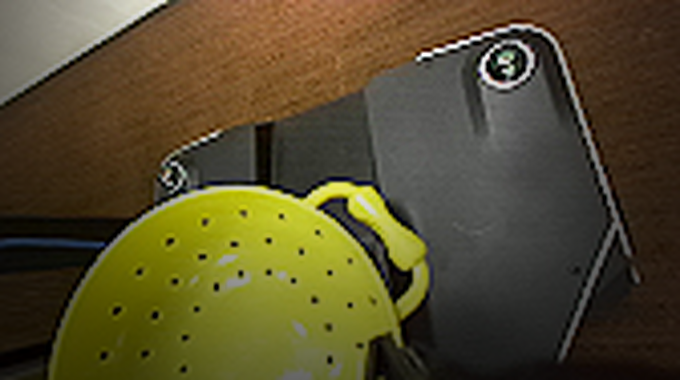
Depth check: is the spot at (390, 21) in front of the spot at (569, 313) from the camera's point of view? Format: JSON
{"answer": false}
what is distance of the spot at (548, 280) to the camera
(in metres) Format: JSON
{"answer_m": 0.354}
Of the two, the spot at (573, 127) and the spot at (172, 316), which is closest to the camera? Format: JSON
{"answer": "spot at (172, 316)"}
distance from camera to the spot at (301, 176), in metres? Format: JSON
{"answer_m": 0.573}
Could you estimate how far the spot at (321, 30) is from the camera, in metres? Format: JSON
{"answer_m": 0.801}
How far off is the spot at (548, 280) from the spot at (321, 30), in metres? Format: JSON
{"answer_m": 0.671}
